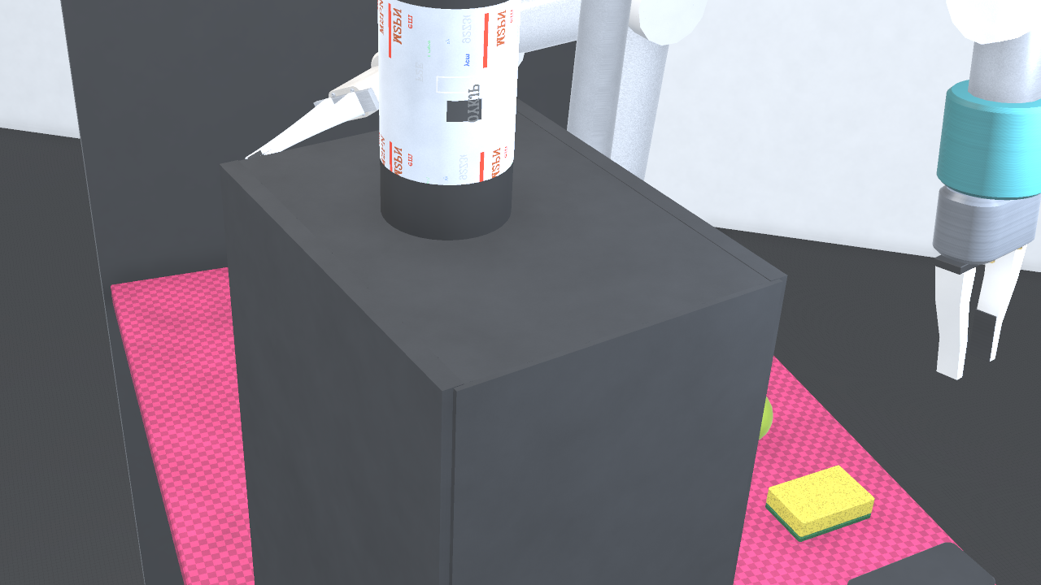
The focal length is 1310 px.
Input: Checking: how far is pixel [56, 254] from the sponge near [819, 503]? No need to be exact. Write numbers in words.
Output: Two hundred seventy-six centimetres
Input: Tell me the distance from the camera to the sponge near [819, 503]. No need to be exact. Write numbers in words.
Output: One hundred thirty-five centimetres
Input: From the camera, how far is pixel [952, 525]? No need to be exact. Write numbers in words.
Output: Two hundred eighty-one centimetres
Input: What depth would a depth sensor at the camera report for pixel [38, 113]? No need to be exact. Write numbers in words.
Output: Four hundred twenty centimetres
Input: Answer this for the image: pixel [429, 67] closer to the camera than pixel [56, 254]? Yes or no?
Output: Yes
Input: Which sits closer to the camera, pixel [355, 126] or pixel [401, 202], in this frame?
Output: Pixel [401, 202]
